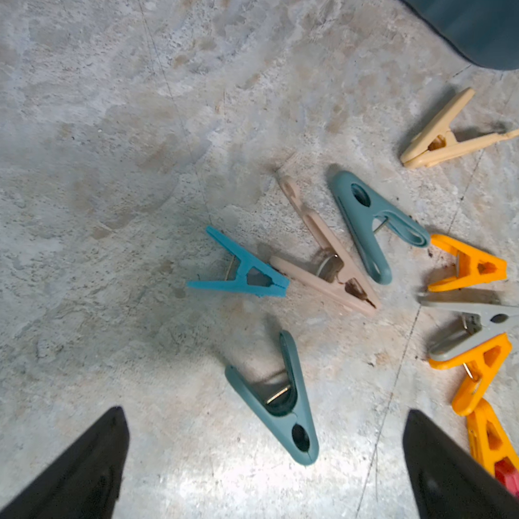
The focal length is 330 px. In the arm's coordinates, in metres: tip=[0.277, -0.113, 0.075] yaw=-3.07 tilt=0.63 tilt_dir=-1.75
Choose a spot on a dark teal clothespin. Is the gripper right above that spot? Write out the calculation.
Dark teal clothespin: at (278, 399)
Where the gripper would land: (241, 361)
Error right in the picture ≈ 0.018 m
Error up in the picture ≈ -0.017 m
Picture right, in the arm's axes = (cos(yaw), sin(yaw)) = (cos(-3.07), sin(-3.07)) = (-0.997, -0.072)
Picture up, in the arm's axes = (-sin(yaw), cos(yaw)) = (0.072, -0.997)
Move = error right × picture right + error up × picture up = 0.018 × (-0.997, -0.072) + (-0.017) × (0.072, -0.997) = (-0.019, 0.016) m
Goal = tip + move = (0.277, -0.113) + (-0.019, 0.016) = (0.258, -0.097) m
Length of the move = √((-0.019)² + 0.016²) = 0.025 m
Lined up (within 0.02 m)? 0.025 ≥ 0.02, so no
